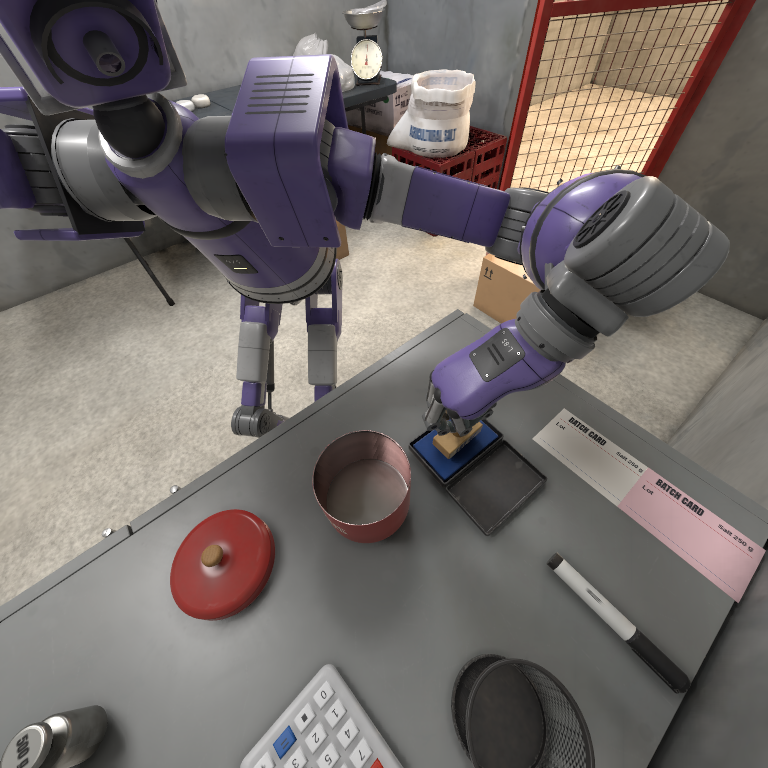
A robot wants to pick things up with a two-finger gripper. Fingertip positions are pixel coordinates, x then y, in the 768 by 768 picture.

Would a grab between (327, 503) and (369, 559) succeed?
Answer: Yes

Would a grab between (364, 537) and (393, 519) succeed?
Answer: No

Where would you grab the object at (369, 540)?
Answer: [[331, 538], [412, 520]]

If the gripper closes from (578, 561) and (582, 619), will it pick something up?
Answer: Yes

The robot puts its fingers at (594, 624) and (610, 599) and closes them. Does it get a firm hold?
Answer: Yes

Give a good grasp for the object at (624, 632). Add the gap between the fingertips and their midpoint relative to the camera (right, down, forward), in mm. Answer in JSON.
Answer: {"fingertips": [[597, 631], [618, 602]], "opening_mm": 38, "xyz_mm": [225, 234, 337]}

